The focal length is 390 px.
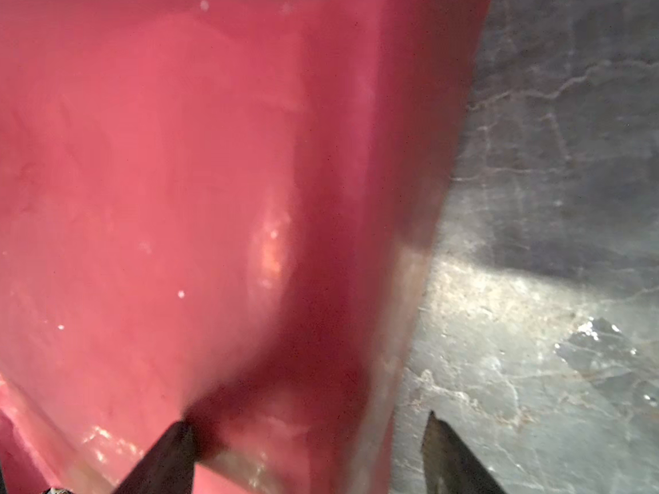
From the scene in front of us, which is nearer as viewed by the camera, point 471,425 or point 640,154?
point 640,154

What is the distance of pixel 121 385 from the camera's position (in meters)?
0.097

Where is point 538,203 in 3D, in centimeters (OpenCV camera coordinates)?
(5.9, -1.2, 11.2)

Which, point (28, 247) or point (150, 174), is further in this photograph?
point (28, 247)

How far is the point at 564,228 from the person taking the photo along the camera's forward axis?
0.369 ft

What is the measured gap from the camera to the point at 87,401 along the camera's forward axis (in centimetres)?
10.8

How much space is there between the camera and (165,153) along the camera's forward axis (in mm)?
59

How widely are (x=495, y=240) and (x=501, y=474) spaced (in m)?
0.091

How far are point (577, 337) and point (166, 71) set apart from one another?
13.1cm

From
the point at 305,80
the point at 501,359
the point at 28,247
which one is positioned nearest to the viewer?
the point at 305,80

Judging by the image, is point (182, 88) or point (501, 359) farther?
point (501, 359)

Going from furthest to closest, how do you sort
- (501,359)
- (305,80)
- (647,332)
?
(501,359) > (647,332) > (305,80)

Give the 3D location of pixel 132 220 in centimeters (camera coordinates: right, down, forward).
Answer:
(-3.6, -0.5, 6.9)

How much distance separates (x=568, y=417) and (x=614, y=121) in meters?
0.090

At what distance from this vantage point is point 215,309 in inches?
2.90

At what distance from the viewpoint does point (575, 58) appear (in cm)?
9.6

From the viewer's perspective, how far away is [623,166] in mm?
101

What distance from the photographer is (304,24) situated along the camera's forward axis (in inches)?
1.74

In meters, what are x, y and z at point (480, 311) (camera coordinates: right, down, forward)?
(0.050, 0.020, 0.133)

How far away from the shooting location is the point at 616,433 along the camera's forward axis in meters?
0.130

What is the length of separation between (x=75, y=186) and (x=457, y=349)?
4.98 inches

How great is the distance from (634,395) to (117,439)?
15.2cm

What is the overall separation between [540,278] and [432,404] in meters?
0.065
